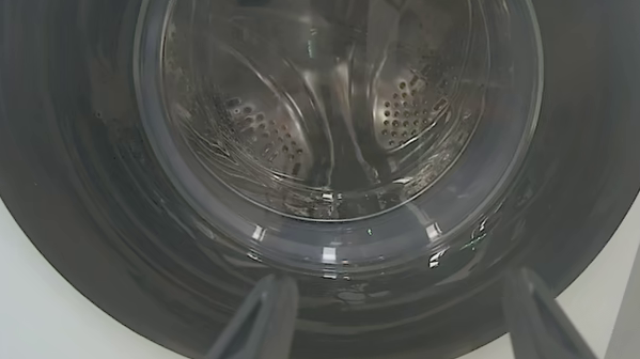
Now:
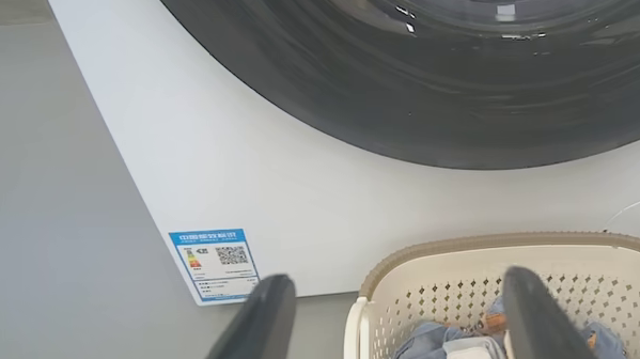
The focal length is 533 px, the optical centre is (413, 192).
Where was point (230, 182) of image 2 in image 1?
out of view
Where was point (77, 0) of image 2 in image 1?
out of view
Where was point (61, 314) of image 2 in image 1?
out of view
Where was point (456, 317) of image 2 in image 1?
out of view
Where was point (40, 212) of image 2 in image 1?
out of view
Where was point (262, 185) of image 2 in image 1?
out of view
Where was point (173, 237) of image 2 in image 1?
out of view
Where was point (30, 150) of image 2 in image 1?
out of view
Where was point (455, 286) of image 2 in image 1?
out of view
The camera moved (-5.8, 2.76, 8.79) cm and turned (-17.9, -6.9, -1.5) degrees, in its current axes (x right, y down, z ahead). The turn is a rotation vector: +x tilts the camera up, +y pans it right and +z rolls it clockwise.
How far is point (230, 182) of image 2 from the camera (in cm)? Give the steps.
Match in image 1: out of view, so can't triangulate
Depth ≈ 43.4 cm
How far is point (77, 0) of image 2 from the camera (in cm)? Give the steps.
Match in image 1: out of view, so can't triangulate
Depth ≈ 32.1 cm
